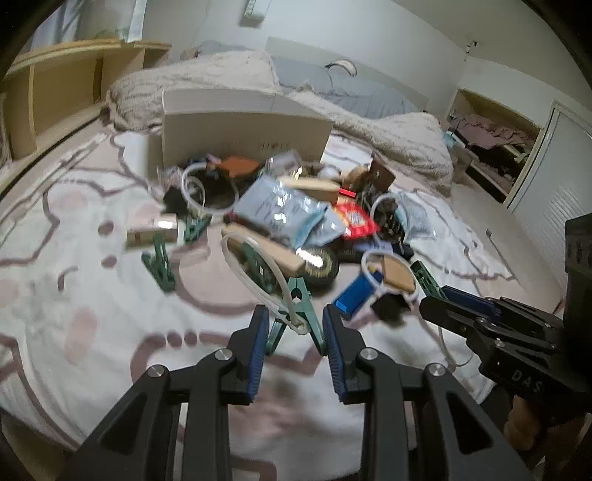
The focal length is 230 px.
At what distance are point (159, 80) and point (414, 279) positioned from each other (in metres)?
0.790

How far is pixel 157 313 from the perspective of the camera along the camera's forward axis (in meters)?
0.151

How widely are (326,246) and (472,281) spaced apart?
10.75 inches

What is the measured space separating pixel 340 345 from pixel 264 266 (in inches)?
5.18

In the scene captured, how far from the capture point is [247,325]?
170 mm

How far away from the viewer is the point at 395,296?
0.197 m

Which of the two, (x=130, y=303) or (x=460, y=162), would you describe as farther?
(x=460, y=162)

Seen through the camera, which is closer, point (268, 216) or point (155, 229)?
point (155, 229)

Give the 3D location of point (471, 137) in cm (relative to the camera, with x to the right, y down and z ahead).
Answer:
(120.6, -78.5, 103.3)

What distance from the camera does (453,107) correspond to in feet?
3.765

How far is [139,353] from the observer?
0.120 meters

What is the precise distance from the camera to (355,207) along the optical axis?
30.8 centimetres

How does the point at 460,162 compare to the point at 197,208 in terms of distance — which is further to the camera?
the point at 460,162

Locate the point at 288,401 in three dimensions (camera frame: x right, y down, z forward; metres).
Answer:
(-0.003, 0.099, 0.129)

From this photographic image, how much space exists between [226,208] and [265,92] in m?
0.424

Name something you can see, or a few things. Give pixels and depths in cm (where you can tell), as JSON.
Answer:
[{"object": "cardboard box", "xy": [244, 137], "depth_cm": 31.8}, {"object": "white cable tie", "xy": [255, 274]}]

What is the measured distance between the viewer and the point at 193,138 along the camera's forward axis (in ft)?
0.903

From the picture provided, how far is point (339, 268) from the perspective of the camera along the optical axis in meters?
0.253
